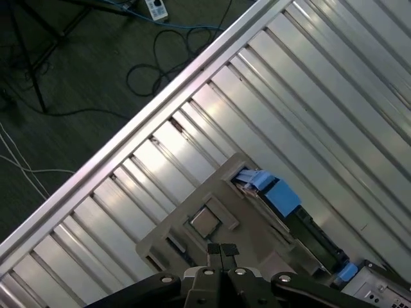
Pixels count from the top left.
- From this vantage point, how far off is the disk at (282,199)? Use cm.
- I'd say 21.8 cm.
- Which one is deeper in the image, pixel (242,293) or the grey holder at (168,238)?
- I think the grey holder at (168,238).
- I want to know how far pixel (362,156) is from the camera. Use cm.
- The depth is 38.4 cm.
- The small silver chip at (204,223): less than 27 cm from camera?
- No.
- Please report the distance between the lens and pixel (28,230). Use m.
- Somewhere near 0.365 m.
